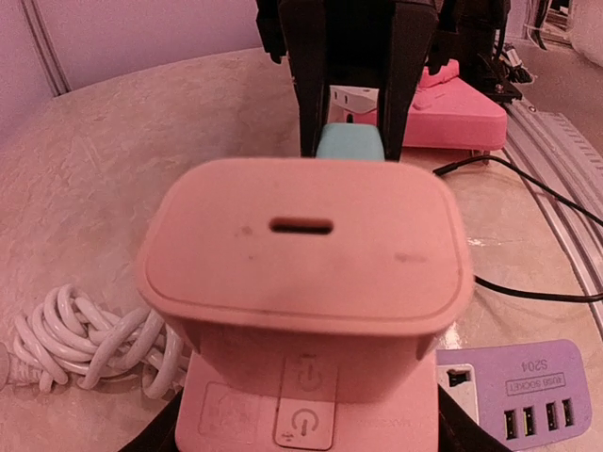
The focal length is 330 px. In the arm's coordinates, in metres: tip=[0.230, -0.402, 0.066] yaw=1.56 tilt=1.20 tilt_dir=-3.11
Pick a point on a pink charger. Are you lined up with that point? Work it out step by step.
Pink charger: at (311, 278)
Where the gripper would land if it went straight down: (306, 391)
Offset right in the picture ~ 0.008 m
Offset up in the picture ~ 0.000 m
Picture right, in the arm's axes = (cos(yaw), sin(yaw)) = (cos(1.56), sin(1.56)) = (0.011, 1.000)
Picture up, in the arm's axes = (-sin(yaw), cos(yaw)) = (-1.000, 0.011)
Move = offset right * picture right + offset up * picture up = 0.008 * (0.011, 1.000) + 0.000 * (-1.000, 0.011) = (0.000, 0.008) m
New position = tip + move = (0.230, -0.402) + (0.000, 0.008) = (0.230, -0.394) m
Length of the move = sqrt(0.000**2 + 0.008**2) = 0.008 m
Lined up (within 0.02 m)? 0.008 < 0.02, so yes
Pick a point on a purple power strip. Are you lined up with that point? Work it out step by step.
Purple power strip: at (530, 385)
Where the gripper would land if it went straight down: (306, 391)
Offset right in the picture ~ 0.094 m
Offset up in the picture ~ -0.005 m
Picture right, in the arm's axes = (cos(yaw), sin(yaw)) = (cos(1.56), sin(1.56)) = (0.011, 1.000)
Picture up, in the arm's axes = (-sin(yaw), cos(yaw)) = (-1.000, 0.011)
Move = offset right * picture right + offset up * picture up = 0.094 * (0.011, 1.000) + (-0.005) * (-1.000, 0.011) = (0.006, 0.094) m
New position = tip + move = (0.230, -0.402) + (0.006, 0.094) = (0.236, -0.308) m
Length of the move = sqrt(0.006**2 + 0.094**2) = 0.094 m
Lined up (within 0.02 m)? 0.094 >= 0.02, so no
